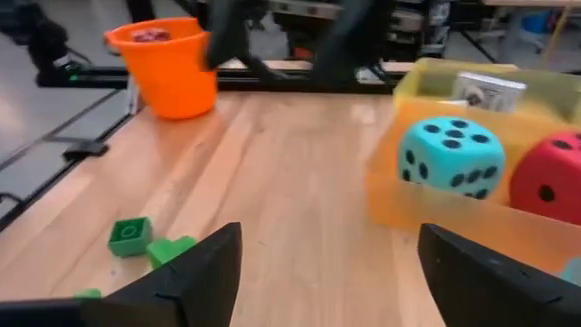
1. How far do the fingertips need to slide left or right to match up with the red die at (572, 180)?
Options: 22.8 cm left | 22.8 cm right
22.8 cm right
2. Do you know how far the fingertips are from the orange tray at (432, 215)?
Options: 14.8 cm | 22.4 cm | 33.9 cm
22.4 cm
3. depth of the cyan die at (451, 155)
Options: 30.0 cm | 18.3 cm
30.0 cm
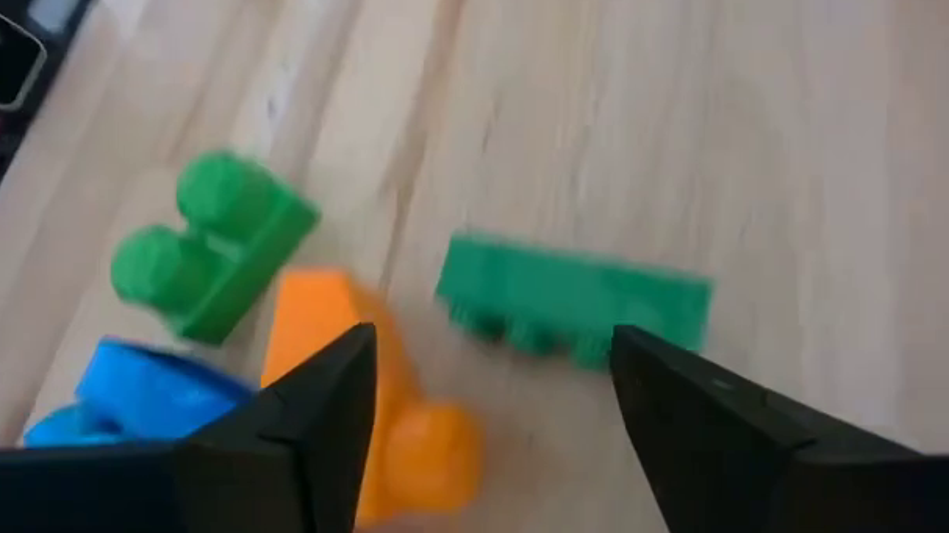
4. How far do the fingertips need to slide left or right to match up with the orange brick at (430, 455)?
1.5 cm left.
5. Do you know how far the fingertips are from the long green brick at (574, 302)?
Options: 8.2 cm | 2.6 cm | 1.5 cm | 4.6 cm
2.6 cm
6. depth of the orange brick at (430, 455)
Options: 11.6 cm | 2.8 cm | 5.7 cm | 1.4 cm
11.6 cm
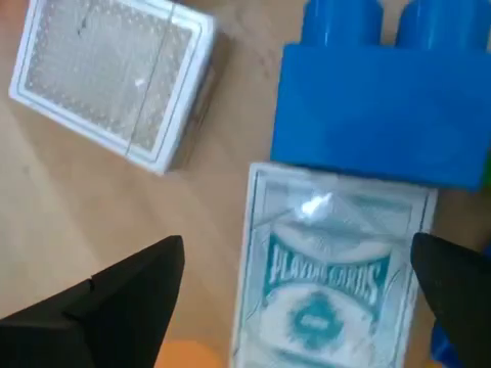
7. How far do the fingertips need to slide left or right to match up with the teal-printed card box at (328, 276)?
1.3 cm right.
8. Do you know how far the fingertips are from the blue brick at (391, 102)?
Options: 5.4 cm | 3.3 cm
5.4 cm
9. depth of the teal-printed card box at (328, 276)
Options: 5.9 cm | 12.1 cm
12.1 cm
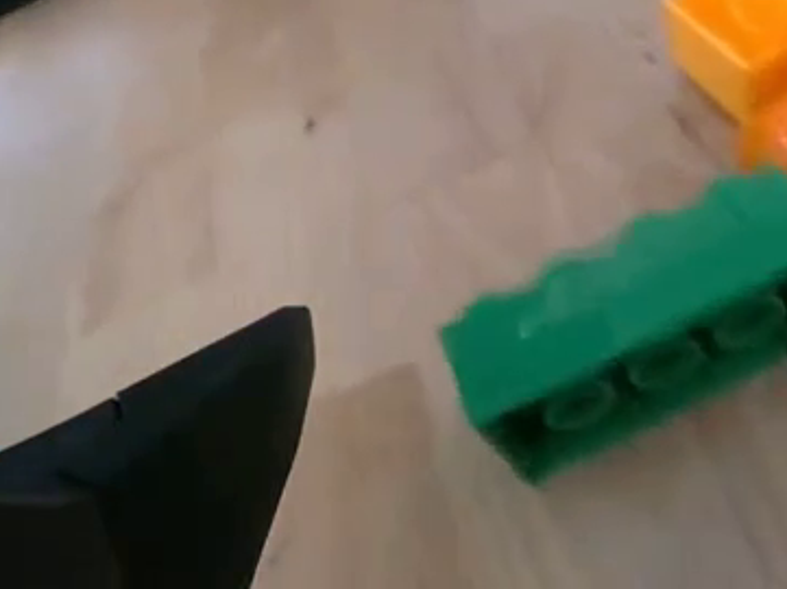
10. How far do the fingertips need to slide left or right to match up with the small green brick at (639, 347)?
1.4 cm right.
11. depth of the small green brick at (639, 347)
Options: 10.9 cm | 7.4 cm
10.9 cm
